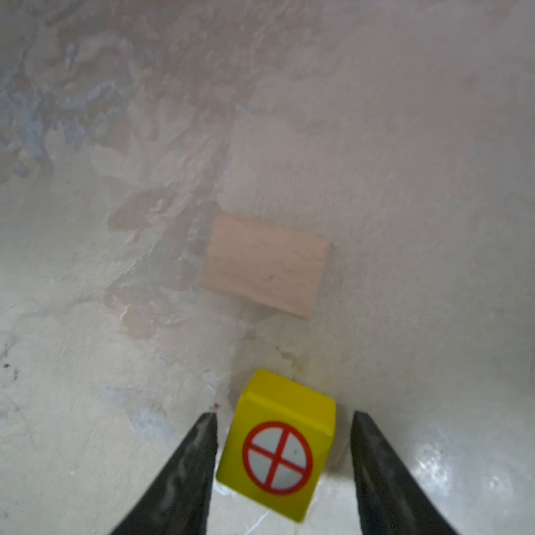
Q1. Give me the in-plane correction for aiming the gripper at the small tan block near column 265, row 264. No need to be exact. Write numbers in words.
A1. left: four millimetres; up: fifty-three millimetres

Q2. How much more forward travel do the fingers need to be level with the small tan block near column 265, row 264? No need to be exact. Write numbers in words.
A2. five millimetres

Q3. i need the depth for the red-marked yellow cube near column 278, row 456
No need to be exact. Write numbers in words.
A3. eighty-six millimetres

